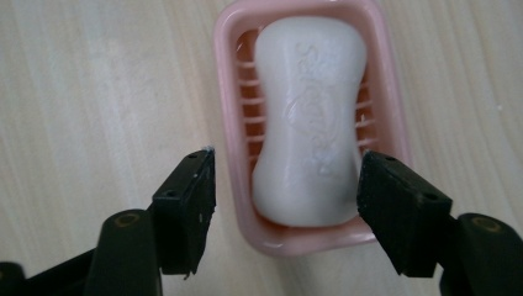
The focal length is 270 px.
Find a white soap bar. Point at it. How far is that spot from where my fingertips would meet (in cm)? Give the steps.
Where the fingertips would meet: at (282, 163), depth ≈ 11.2 cm
White soap bar: at (310, 53), depth ≈ 10.9 cm
Ahead = object depth − fingertip depth = 10.9 − 11.2 = -0.3 cm
Right of the fingertips ≈ 1.1 cm
Down from the fingertips ≈ -4.5 cm
Straight-line distance = √(ahead² + right² + down²) = √((-0.3)² + 1.1² + (-4.5)²) = 4.6 cm
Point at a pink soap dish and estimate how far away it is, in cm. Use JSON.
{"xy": [276, 239], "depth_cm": 12.2}
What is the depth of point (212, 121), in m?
0.156
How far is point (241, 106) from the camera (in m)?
0.124
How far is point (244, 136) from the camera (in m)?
0.123
